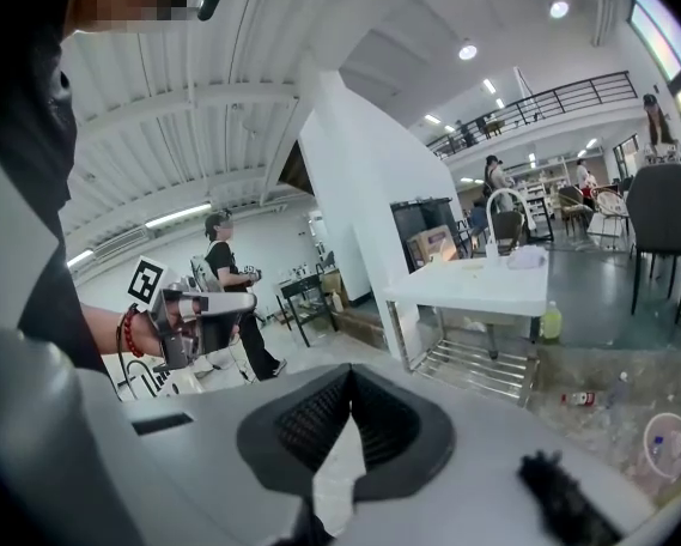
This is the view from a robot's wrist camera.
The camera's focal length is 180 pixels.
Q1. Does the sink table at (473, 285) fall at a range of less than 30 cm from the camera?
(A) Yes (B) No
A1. B

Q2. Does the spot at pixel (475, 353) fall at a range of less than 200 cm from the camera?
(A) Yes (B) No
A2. A

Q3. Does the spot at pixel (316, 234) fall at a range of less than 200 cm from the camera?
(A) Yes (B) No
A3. B

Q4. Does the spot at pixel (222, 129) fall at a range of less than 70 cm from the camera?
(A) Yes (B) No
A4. B

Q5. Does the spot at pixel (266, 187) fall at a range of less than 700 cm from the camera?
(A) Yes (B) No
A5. A

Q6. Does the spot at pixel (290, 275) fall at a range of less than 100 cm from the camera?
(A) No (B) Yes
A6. A

